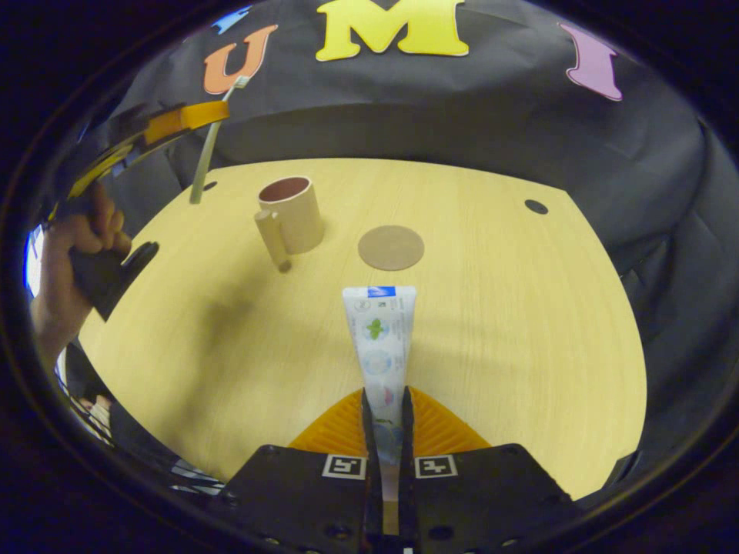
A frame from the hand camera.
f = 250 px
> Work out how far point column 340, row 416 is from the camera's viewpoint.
4.1 in.
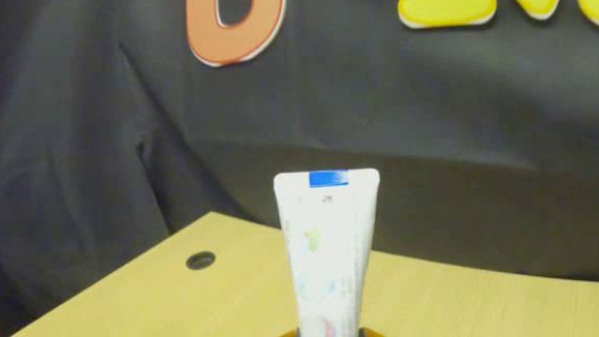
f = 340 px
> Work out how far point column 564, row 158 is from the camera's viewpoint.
8.2 in.
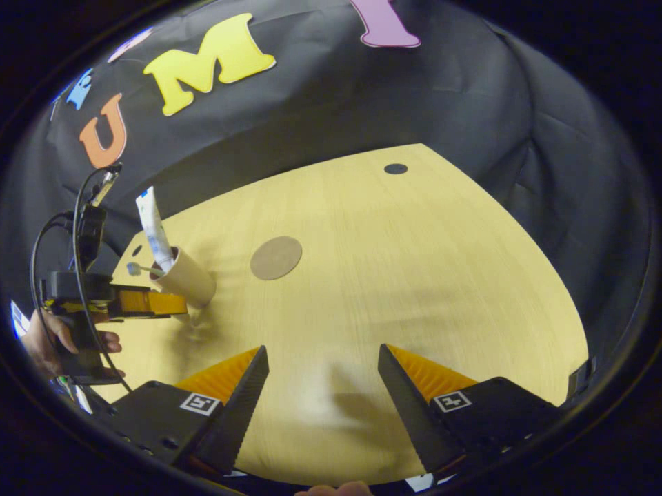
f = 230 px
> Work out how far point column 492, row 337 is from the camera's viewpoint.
7.9 in.
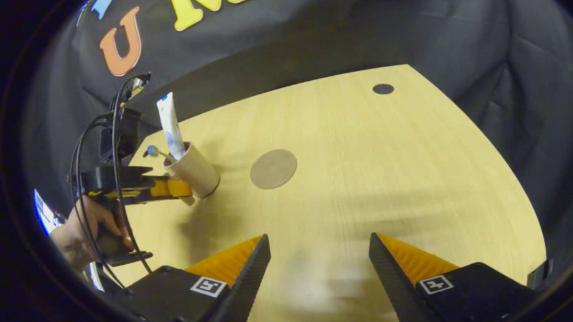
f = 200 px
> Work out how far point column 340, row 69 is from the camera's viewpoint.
20.7 in.
